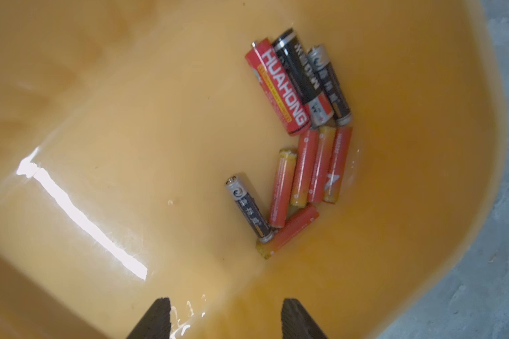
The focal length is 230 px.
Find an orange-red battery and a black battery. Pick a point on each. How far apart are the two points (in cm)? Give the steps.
Orange-red battery: at (287, 158), depth ≈ 13.2 cm
Black battery: at (245, 202), depth ≈ 13.4 cm
Gap across the image ≈ 3.4 cm
Depth gap = 13.4 - 13.2 = 0.2 cm
Total distance = √(gap across the image² + depth gap²) = √(3.4² + 0.2²) = 3.4 cm
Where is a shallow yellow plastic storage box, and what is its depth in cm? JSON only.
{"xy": [93, 111], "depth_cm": 11.7}
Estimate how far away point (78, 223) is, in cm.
12.6
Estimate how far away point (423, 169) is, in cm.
10.7
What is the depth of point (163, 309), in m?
0.08
